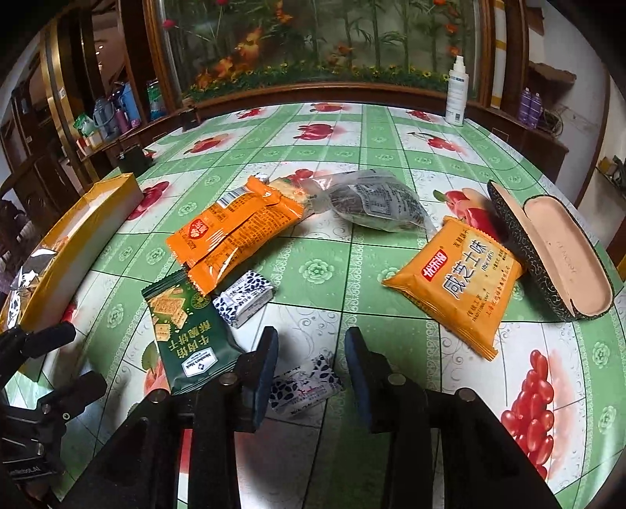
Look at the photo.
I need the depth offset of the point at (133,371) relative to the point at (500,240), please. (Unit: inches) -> -1.8 in
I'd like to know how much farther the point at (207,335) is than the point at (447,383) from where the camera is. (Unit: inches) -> 0.9 in
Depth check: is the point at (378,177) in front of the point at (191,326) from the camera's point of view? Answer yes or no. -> no
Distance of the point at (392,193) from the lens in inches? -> 6.0 in
